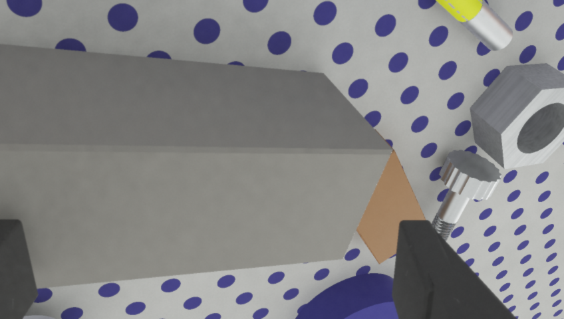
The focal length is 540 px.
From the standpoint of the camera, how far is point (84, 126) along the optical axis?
121 millimetres

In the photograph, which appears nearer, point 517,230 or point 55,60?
point 55,60

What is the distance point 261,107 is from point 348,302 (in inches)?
5.58

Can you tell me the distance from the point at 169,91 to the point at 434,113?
0.121m

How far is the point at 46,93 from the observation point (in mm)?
128

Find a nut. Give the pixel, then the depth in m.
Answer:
(514, 109), 0.212 m

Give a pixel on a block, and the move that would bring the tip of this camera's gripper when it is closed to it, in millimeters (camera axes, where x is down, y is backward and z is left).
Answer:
(177,165), offset (-21, -7, 9)

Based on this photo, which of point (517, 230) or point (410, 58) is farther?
point (517, 230)

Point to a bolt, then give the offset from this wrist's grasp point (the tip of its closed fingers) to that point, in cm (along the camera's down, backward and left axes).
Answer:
(463, 186), offset (-1.1, -10.7, -9.2)

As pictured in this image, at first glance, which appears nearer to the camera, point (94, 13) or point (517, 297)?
point (94, 13)

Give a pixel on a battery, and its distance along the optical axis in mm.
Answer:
[480,22], 188 mm

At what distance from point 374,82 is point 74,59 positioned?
10.5 centimetres

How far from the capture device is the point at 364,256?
0.265 m

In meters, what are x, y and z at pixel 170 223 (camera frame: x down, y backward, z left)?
(0.016, -0.137, 0.028)

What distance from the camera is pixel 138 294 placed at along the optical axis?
0.723 feet

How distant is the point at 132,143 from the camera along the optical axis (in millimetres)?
121

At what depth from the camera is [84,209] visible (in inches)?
4.89

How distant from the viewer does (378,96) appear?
0.672 feet

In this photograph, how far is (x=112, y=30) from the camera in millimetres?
152

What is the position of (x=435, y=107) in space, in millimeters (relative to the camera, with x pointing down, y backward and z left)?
(-21, -220, -63)

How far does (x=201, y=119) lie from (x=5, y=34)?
5.7 centimetres
